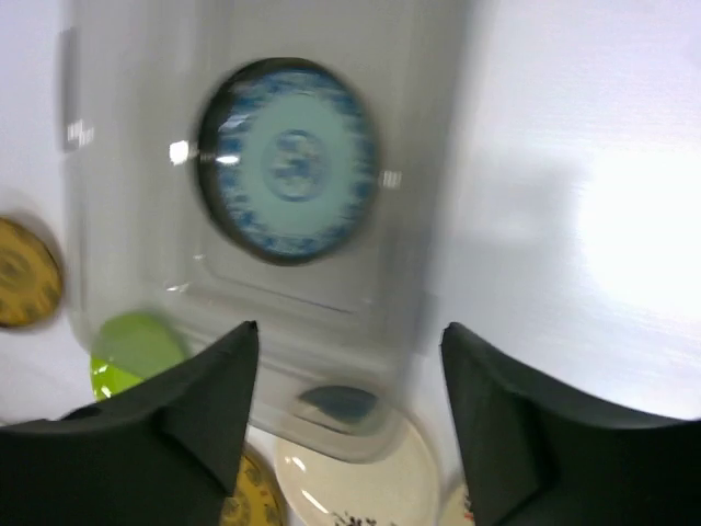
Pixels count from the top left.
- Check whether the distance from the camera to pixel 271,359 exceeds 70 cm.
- no
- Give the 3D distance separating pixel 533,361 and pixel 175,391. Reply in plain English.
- It comes to 27.0 cm.
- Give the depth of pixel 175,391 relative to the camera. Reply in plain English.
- Close to 8.6 cm.
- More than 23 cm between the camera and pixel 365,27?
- yes
